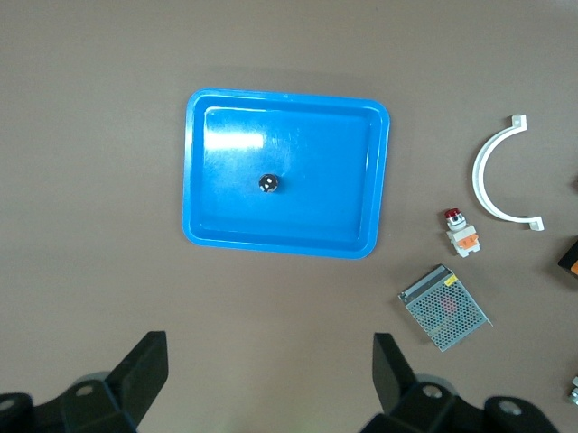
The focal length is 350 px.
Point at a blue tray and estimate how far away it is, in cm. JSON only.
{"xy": [320, 146], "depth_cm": 59.8}
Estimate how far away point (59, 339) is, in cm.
66.7
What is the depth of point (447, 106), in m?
0.584
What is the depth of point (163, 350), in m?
0.148
